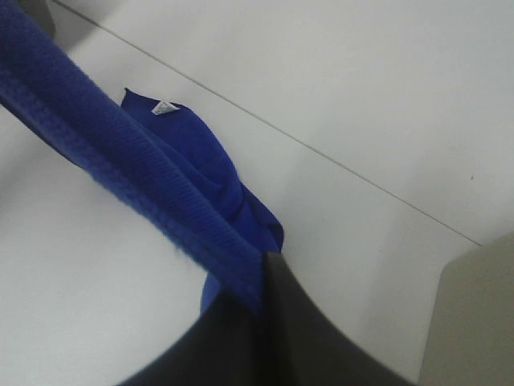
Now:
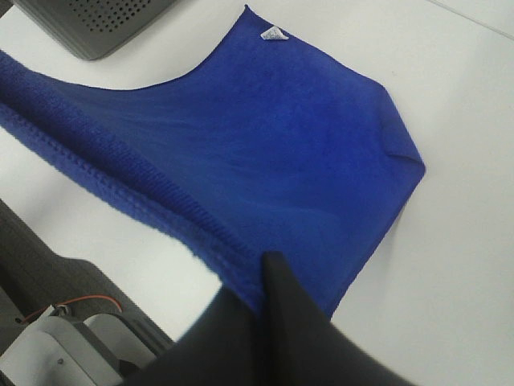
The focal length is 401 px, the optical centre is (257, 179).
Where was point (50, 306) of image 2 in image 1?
out of view
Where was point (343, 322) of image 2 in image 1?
out of view
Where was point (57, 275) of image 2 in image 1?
out of view
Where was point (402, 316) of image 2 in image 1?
out of view
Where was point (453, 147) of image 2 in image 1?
hidden
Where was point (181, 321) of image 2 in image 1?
out of view
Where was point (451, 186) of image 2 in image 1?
hidden
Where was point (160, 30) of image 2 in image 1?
out of view
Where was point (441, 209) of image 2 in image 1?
hidden
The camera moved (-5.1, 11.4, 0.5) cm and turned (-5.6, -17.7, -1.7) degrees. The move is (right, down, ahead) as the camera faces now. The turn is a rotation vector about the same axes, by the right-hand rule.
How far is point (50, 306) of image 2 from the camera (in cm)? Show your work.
Match in image 1: out of view, so can't triangulate
Estimated depth: about 125.7 cm
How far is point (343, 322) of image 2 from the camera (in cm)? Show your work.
Match in image 1: out of view, so can't triangulate
Estimated depth: about 45.1 cm
